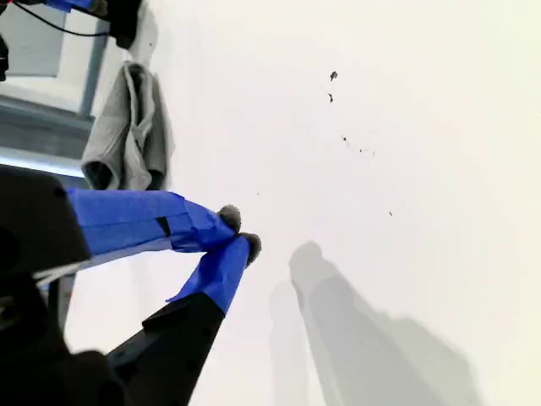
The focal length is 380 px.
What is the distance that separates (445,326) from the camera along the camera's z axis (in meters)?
0.101

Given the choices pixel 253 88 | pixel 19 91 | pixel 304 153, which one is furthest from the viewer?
pixel 19 91

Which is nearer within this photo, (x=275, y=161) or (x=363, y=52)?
(x=363, y=52)

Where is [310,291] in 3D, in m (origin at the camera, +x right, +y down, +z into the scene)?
(0.014, 0.034, 0.145)

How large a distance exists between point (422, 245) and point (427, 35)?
0.205ft

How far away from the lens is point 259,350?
6.62 inches

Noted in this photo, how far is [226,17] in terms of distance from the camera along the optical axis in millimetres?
245

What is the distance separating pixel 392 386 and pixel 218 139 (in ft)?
0.535

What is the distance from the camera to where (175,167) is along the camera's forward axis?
0.291 meters

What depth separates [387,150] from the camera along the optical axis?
122 mm

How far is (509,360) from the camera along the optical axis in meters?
0.088

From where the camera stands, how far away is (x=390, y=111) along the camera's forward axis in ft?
0.404

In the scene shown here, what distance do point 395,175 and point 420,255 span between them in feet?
0.085

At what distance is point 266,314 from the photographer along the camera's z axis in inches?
6.56

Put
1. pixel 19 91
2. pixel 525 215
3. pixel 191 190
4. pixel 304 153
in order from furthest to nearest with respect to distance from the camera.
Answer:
pixel 19 91, pixel 191 190, pixel 304 153, pixel 525 215

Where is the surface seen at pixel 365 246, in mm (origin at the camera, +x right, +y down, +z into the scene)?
(30, 15, 126)

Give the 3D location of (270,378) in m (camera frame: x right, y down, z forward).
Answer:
(-0.001, 0.074, 0.160)

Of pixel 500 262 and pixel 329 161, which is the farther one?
pixel 329 161

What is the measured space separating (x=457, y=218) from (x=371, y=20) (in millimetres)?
76

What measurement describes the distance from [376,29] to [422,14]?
0.058 ft

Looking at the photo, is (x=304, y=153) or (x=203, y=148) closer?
(x=304, y=153)

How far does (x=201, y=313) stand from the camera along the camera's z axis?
95 mm
